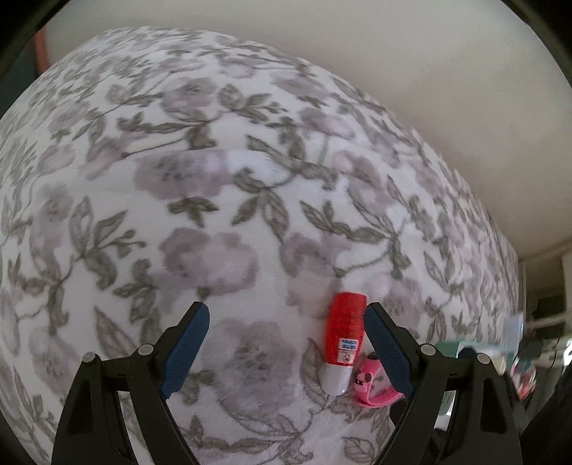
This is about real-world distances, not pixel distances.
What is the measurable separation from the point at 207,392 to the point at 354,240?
0.16 meters

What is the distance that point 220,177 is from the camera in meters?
0.15

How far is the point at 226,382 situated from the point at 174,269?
0.08 metres

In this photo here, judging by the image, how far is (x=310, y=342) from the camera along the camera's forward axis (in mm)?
141

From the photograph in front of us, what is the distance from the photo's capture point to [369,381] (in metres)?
0.13

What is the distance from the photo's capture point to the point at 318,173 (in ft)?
0.58

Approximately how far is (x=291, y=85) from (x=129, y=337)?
0.981 ft

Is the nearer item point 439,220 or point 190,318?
point 190,318

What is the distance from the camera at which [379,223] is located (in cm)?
18.7

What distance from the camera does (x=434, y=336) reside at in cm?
17.5

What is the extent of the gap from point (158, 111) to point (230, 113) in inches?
2.92

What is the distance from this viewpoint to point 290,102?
206 millimetres

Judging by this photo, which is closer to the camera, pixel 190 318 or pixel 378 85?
pixel 190 318

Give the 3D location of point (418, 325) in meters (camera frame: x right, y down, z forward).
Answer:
(0.127, 0.076, 0.172)

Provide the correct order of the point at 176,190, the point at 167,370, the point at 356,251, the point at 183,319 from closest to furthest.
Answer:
1. the point at 167,370
2. the point at 183,319
3. the point at 176,190
4. the point at 356,251

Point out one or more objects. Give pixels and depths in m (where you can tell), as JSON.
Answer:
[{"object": "white cap", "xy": [336, 380], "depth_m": 0.125}, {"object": "pink watch band", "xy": [368, 383]}, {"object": "floral blanket", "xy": [215, 179], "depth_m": 0.153}]

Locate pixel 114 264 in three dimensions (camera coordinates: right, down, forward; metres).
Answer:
(-0.116, 0.012, 0.116)

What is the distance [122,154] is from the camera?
0.14 metres
